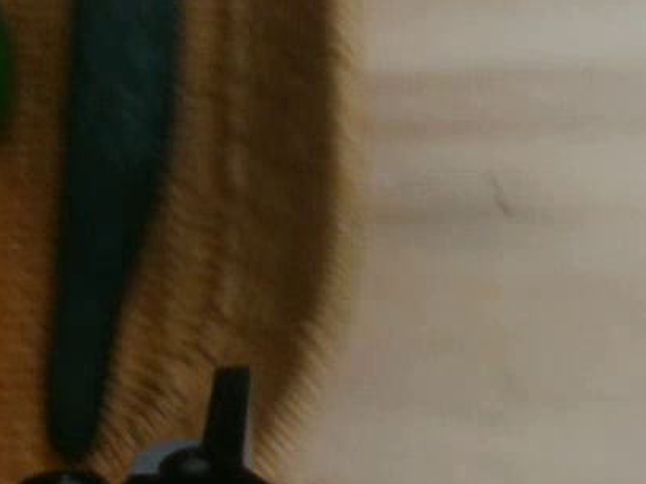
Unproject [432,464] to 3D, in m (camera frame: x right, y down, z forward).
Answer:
(0.036, 0.073, 0.320)

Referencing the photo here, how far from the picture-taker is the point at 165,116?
31.5cm

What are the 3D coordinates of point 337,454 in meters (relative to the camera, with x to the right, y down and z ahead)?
(0.005, 0.072, 0.325)

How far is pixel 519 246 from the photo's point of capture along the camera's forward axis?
1.073 ft

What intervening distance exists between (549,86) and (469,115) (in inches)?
1.15

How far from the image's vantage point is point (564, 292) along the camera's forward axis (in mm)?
323

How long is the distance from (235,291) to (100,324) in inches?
1.83

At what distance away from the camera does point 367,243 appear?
33.4 cm

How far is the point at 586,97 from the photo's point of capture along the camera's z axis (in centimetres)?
33.2

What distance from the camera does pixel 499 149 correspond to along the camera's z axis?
333 millimetres

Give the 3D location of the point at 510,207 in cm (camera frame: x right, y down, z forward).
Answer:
(6.4, -1.2, 32.9)

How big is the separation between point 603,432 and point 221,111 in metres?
0.17

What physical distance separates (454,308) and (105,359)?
0.12m

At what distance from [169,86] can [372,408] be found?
0.418 ft

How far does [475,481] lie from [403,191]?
100 millimetres

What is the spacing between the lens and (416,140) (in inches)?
13.28

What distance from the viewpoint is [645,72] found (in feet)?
1.08

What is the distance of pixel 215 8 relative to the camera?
34.1 centimetres
